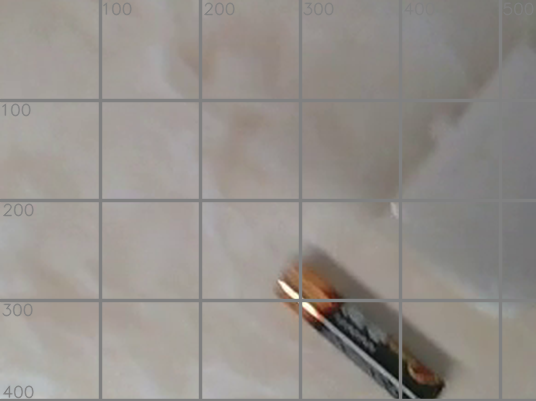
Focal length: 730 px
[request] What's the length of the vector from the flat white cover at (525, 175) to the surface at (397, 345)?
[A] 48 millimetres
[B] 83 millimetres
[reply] [A] 48 millimetres
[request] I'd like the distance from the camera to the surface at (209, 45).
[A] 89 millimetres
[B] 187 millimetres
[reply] [B] 187 millimetres
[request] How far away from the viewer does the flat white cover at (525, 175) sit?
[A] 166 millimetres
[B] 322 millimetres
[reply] [A] 166 millimetres
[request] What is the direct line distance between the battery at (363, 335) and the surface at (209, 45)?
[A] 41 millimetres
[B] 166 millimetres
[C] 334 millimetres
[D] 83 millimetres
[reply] [D] 83 millimetres
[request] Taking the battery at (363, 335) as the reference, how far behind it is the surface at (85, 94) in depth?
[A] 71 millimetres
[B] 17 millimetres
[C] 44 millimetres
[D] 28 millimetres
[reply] [D] 28 millimetres
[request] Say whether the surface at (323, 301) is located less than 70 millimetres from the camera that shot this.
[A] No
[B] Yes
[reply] [A] No
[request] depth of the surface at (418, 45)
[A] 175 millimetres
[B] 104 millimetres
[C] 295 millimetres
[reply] [A] 175 millimetres
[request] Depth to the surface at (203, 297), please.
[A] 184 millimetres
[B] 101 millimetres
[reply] [A] 184 millimetres
